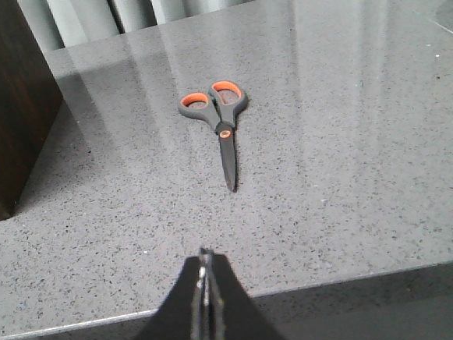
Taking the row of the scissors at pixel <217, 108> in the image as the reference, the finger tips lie below it.
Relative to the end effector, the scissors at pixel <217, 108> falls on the right.
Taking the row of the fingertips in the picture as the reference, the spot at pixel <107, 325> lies below it.
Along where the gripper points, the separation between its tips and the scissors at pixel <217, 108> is 34.0 cm.
